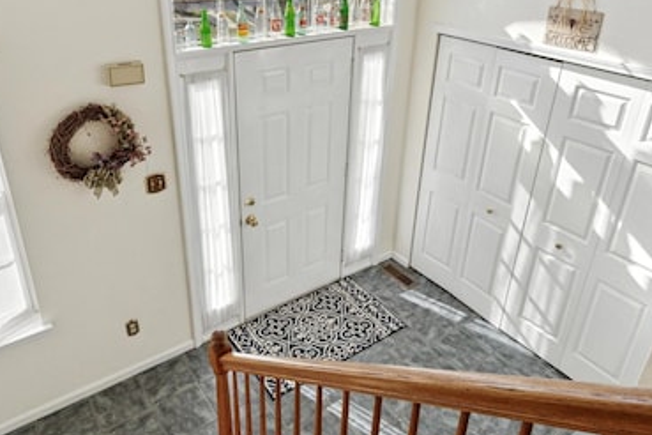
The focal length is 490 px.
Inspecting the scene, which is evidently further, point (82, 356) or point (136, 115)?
point (82, 356)

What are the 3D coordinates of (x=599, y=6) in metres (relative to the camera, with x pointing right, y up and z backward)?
(1.41, 1.10, -2.52)

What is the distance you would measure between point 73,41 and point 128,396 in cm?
216

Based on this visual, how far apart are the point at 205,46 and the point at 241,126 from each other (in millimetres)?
543

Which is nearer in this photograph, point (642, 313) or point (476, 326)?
point (642, 313)

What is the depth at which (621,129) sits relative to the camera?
8.77 feet

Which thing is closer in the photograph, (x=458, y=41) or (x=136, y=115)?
(x=136, y=115)

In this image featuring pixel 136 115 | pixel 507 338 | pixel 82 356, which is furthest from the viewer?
pixel 507 338

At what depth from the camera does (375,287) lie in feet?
13.4

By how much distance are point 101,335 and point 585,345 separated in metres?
2.94

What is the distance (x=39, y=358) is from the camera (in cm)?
282

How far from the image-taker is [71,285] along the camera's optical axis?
2.74 m

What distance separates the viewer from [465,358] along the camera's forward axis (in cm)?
354

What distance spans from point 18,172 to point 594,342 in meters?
3.36

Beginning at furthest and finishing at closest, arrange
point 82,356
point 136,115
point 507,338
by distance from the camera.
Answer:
point 507,338 > point 82,356 > point 136,115

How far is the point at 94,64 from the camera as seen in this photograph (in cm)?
231

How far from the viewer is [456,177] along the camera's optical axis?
364 centimetres

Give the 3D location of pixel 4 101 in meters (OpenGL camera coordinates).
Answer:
(-1.49, 0.54, -2.15)

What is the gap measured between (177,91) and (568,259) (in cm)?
252

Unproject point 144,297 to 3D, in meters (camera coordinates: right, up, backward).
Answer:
(-1.14, -0.48, -3.08)

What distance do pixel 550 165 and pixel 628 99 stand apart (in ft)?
1.90

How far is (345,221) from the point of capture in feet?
12.8

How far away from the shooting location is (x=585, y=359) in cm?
325
